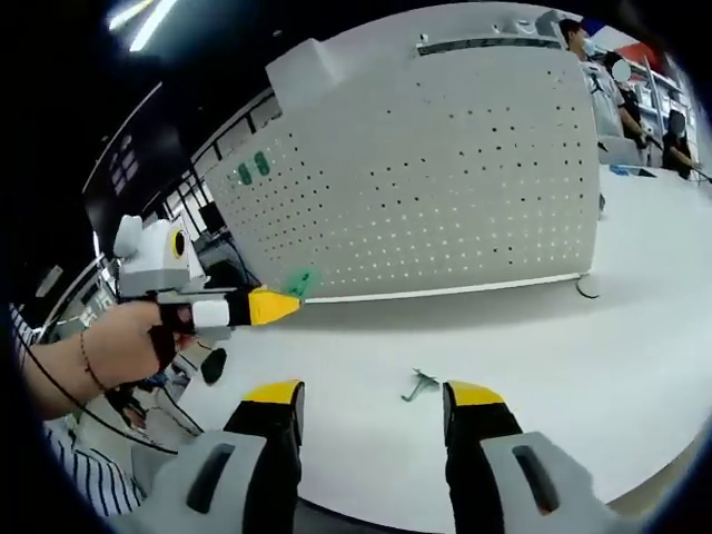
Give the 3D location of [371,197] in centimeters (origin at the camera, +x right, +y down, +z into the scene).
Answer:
(0.1, -11.3, 33.9)

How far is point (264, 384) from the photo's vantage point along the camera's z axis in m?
0.363

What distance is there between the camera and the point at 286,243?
17.49 inches

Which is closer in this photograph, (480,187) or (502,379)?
(502,379)

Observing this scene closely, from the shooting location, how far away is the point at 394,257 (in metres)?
0.393

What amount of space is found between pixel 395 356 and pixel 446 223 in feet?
0.695

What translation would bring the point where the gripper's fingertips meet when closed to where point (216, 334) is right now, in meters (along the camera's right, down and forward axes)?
(-0.141, -0.003, 0.036)

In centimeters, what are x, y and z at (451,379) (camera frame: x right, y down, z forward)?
(10.4, 13.8, 26.8)

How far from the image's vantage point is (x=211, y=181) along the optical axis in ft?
1.315

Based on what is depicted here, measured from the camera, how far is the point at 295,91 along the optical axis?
84.94 inches

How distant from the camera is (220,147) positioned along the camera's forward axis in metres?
3.412

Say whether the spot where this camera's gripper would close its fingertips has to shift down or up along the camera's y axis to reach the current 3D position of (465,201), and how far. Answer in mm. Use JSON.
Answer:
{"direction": "up", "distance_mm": 155}

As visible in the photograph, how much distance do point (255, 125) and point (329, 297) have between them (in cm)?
414.5

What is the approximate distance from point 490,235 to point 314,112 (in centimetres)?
31.6

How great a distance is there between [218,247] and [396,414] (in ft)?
8.977

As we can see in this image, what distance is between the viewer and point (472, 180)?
278 millimetres

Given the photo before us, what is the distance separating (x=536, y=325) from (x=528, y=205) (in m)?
0.173

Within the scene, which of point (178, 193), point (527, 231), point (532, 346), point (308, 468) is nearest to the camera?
point (308, 468)

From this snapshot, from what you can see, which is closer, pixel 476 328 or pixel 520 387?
pixel 520 387

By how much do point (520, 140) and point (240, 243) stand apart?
0.573 metres

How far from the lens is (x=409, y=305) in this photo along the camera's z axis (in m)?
0.415

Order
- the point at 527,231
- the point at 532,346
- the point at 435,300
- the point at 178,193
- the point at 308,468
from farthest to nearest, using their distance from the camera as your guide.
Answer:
the point at 178,193 > the point at 435,300 > the point at 527,231 > the point at 532,346 > the point at 308,468

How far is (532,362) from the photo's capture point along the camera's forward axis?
23.4cm

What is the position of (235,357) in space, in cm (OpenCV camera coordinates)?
(-31.2, 19.6, 45.4)

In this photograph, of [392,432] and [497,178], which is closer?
[392,432]

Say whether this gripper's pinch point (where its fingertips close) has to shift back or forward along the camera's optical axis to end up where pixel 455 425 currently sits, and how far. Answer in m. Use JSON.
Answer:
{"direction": "back", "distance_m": 0.058}

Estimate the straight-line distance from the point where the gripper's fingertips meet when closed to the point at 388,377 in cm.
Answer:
20.1
